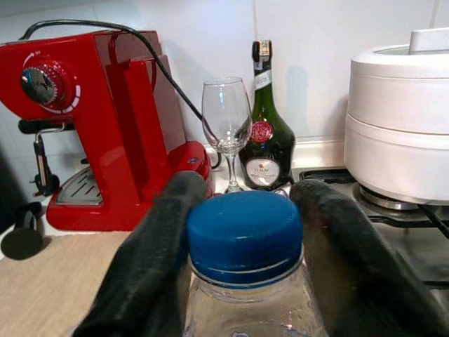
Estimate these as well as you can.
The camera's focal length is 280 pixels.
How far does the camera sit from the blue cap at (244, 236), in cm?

Approximately 6.6cm.

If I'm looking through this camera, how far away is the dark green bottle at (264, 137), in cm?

The camera is 45.1cm from the dark green bottle at (264, 137).

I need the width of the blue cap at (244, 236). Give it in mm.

The blue cap at (244, 236): about 29mm.

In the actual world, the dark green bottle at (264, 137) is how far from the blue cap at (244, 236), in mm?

About 394mm.

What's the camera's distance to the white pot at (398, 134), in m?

Its depth is about 0.311m.

